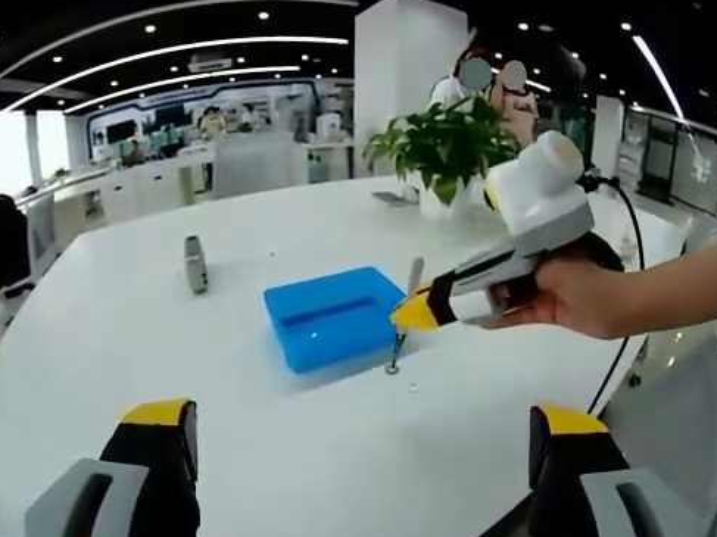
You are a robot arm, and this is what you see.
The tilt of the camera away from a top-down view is 61 degrees.
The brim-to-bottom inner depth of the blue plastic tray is 48 millimeters.
